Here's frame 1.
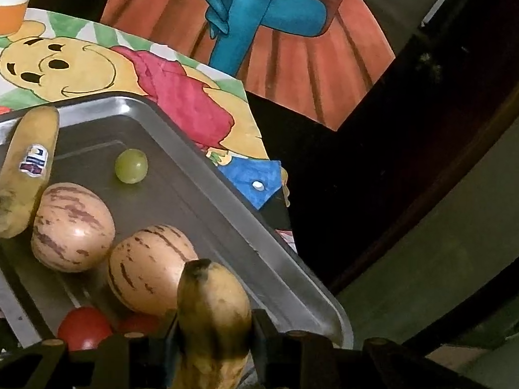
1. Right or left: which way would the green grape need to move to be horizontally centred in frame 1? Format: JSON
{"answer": "right"}
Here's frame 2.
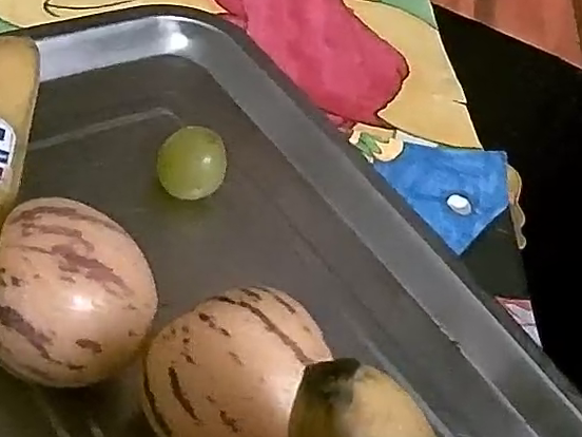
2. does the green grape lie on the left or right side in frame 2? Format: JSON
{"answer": "left"}
